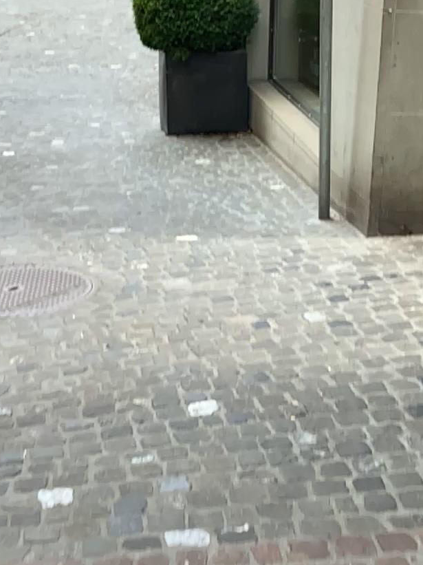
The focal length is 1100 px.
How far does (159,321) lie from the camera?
4.24 metres

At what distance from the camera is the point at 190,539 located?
2756 millimetres

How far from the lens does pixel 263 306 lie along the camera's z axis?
14.3 feet

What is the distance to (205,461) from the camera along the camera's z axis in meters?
3.15

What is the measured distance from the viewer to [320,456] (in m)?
3.15

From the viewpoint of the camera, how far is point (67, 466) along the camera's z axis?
3150 millimetres

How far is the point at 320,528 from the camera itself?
2.77 meters

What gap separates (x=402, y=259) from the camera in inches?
191
